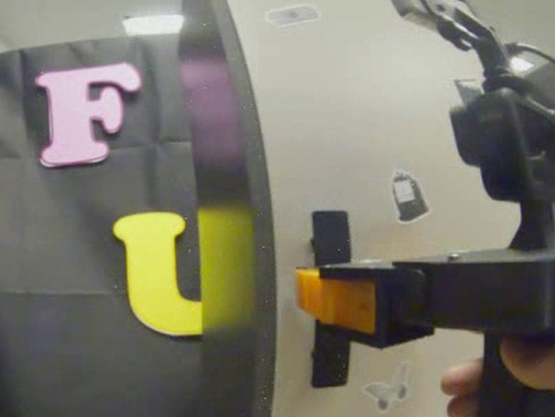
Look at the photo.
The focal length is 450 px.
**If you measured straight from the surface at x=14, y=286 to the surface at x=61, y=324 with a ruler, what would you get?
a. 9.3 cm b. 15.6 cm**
b

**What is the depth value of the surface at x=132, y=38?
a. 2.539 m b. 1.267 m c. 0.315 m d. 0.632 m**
b

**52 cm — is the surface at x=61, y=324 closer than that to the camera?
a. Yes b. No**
b

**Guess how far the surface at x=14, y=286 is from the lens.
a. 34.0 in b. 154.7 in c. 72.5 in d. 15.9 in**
a

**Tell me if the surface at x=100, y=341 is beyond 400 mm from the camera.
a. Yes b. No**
a

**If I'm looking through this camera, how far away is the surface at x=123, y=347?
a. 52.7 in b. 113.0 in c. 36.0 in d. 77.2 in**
c

